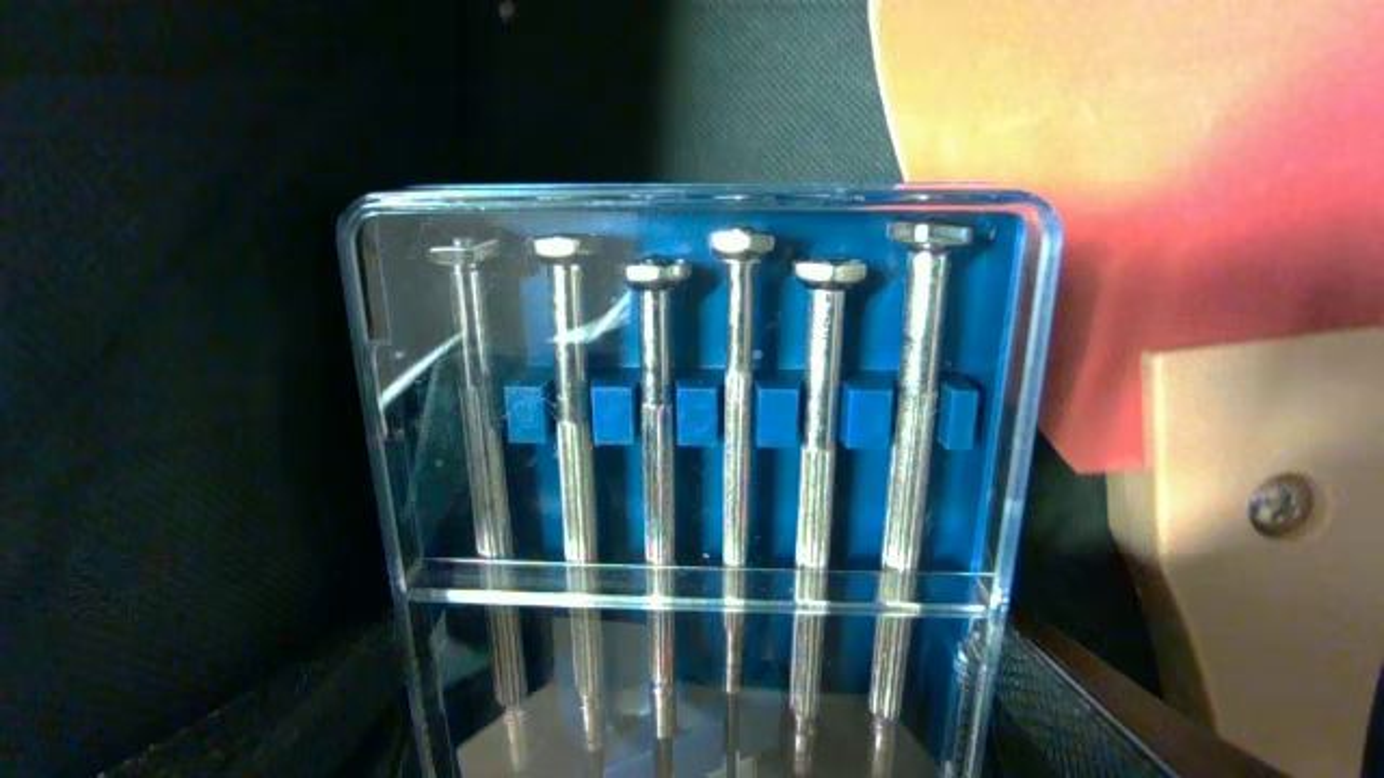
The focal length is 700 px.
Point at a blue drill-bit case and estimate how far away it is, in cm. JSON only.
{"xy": [641, 223], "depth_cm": 7.4}
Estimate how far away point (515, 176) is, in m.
0.117
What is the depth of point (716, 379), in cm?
7.7
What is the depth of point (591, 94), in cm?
11.3
